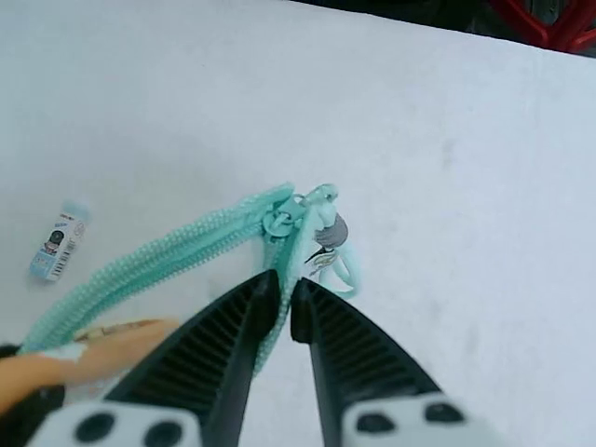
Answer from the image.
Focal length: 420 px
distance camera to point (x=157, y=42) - 33 centimeters
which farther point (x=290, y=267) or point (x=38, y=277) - point (x=38, y=277)
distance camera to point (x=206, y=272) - 30 centimeters
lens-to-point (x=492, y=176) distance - 33 centimeters
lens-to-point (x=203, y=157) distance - 32 centimeters
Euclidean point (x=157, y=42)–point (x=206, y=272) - 18 centimeters
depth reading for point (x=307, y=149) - 32 centimeters
